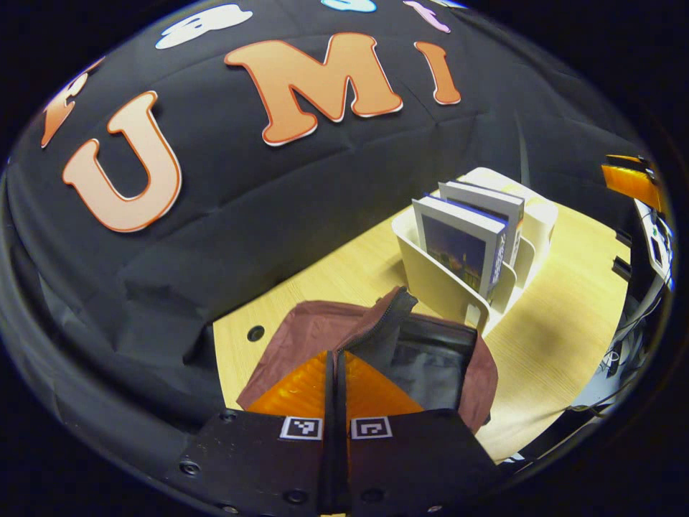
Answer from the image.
1. Out of the maroon schoolbag @ column 307, row 337 and pixel column 304, row 236, which one is the farther away?
pixel column 304, row 236
2. Can you see whether pixel column 512, row 314 or pixel column 468, row 215 is farther from the camera?
pixel column 512, row 314
3. closer to camera: the white bookshelf @ column 436, row 287 or pixel column 324, row 183?
the white bookshelf @ column 436, row 287
4. Depth order question: does pixel column 375, row 401 come after pixel column 232, row 388 going away from the camera?
no
